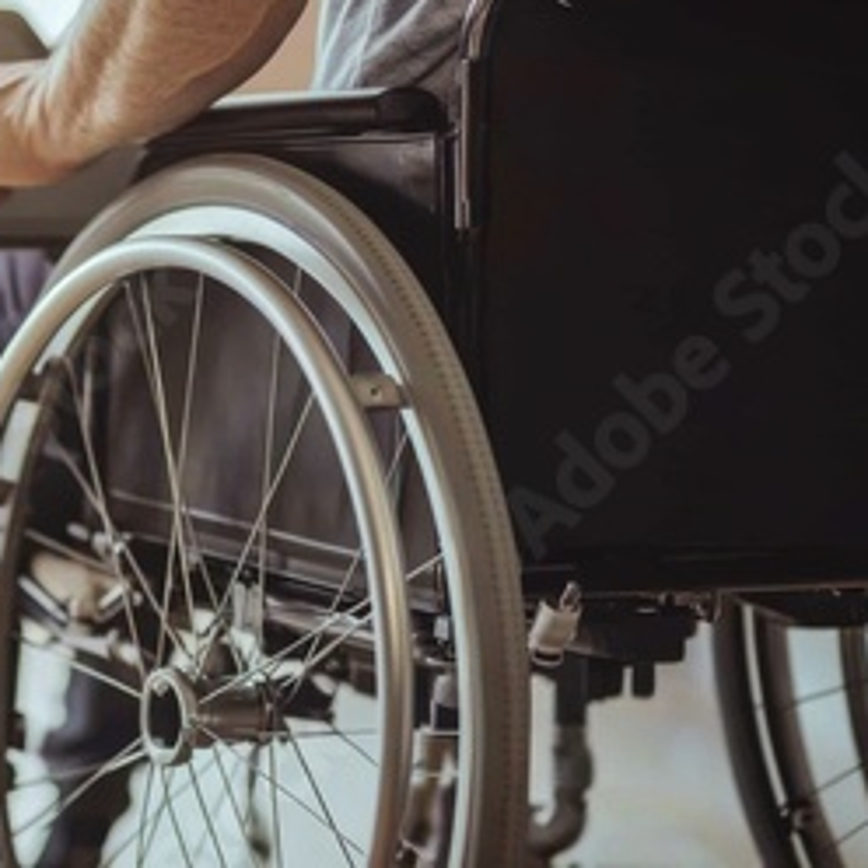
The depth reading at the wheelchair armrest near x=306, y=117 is 1.88 m.
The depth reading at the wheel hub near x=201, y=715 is 1.91 m.
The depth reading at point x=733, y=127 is 1.84 m.
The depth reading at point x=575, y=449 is 1.80 m.
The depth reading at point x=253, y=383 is 1.96 m.
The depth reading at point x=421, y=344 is 1.76 m.
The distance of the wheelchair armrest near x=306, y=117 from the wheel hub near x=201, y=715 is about 0.33 m.
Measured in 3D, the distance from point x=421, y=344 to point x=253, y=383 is 0.22 m.
